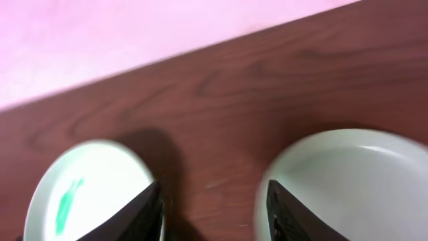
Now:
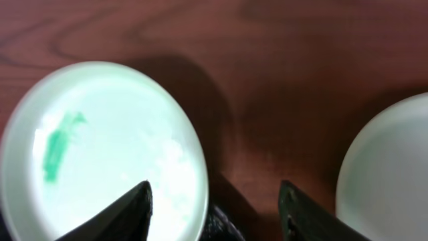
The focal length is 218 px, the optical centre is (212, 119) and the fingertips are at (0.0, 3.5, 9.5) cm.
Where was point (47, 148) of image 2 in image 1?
[59, 207]
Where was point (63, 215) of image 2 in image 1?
out of view
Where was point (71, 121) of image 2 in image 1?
[75, 186]
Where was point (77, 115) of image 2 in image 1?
[79, 181]
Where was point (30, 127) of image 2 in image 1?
[47, 193]
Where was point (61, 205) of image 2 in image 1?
out of view
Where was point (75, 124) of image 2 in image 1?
[77, 188]
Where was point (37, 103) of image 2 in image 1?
[53, 175]
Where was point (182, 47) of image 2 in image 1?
[156, 122]
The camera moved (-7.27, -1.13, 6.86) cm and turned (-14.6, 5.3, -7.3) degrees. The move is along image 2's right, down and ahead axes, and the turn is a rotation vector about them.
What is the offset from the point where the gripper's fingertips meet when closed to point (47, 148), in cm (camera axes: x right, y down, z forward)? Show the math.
In image 1: (59, 207)
Lens distortion: small
Without the rotation = (59, 207) rotated by (14.6, -5.3, 7.3) degrees = (30, 130)
Parallax in y = 130 − 148 = -18 px
Pixels from centre = 130 − 119 = 11 px
Depth = (focal length × move down − pixels from centre × move ahead) ÷ parallax = (218 × (-1.13) − 11 × 6.86) ÷ (-18) = (-246.34 − 75.46) ÷ (-18) = -321.8 ÷ (-18) = 17.9 cm
Right of the camera ≈ -13.7 cm
Down from the camera ≈ 2.4 cm
From the fingertips = (right, down, depth) − fingertips = (-13.7, 2.4, 17.9) − (0.0, 3.5, 9.5) = (-13.7, -1.1, 8.4) cm
Would closing now pinch that exact spot? no
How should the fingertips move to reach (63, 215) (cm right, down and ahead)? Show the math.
In image 1: out of view, so can't triangulate
Estimated depth ≈ 18.3 cm
Right of the camera ≈ -12.6 cm
Down from the camera ≈ 8.2 cm
From the fingertips = (right, down, depth) − fingertips = (-12.6, 8.2, 18.3) − (0.0, 3.5, 9.5) = (-12.6, 4.7, 8.8) cm
Would closing now pinch that exact spot? no
